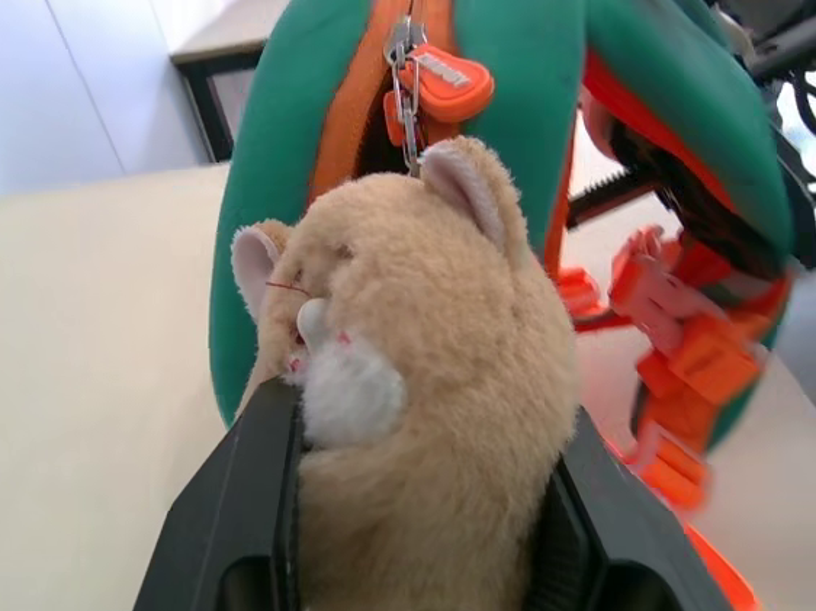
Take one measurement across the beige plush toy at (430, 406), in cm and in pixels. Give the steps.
True size ≈ 3.5 cm
Edge pixels: (308, 448), (575, 358)
Size in the image = √((575 − 308)² + (448 − 358)²) = 282 px
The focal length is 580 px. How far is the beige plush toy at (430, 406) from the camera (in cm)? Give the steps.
Depth = focal length × true size / size in the image = 580 × 3.5 / 282 = 7.2 cm
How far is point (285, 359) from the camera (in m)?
0.08
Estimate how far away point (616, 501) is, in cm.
6.1
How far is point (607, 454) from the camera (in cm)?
6.6
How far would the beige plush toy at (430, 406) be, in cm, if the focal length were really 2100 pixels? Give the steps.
Depth = focal length × true size / size in the image = 2100 × 3.5 / 282 = 26.1 cm
